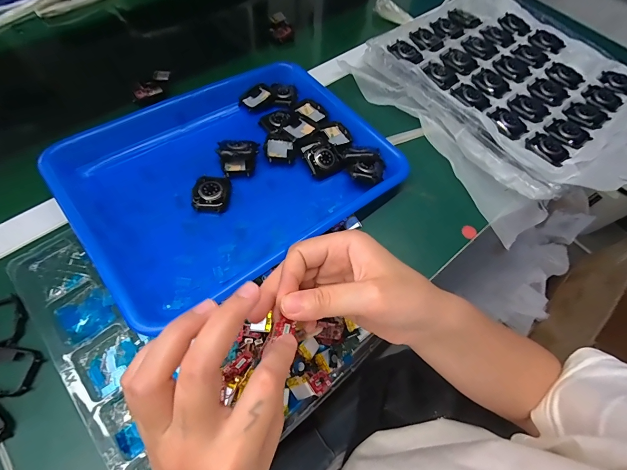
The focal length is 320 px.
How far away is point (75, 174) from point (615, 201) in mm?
1188

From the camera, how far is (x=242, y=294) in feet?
0.543

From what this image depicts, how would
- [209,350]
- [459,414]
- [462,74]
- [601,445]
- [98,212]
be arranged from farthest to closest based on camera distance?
[462,74], [459,414], [98,212], [601,445], [209,350]

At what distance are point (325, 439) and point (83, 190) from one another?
419 millimetres

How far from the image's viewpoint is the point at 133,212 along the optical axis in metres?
0.320

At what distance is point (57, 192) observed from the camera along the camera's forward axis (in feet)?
0.987

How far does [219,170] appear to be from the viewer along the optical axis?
35.1 centimetres

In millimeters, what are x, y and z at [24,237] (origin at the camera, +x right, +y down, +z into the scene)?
(-307, 2, 342)

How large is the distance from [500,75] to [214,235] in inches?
16.22

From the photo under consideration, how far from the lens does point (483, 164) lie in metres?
0.391

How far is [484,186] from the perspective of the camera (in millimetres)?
396

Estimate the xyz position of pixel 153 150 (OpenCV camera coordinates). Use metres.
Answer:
(-0.189, -0.099, 0.380)

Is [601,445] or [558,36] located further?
[558,36]

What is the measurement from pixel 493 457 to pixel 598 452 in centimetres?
6.5

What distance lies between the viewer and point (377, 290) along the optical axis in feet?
0.622

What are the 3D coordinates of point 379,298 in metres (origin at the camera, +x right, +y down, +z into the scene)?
(0.038, 0.037, 0.188)

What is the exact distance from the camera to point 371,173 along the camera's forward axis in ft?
1.189

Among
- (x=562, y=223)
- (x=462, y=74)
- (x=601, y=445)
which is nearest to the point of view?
(x=601, y=445)

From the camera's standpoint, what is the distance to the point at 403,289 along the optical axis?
0.199 meters

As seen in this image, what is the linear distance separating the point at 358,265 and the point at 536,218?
29.1 cm

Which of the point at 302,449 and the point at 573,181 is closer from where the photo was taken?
the point at 573,181

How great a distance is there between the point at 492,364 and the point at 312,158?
266mm

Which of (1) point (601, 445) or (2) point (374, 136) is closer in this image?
(1) point (601, 445)
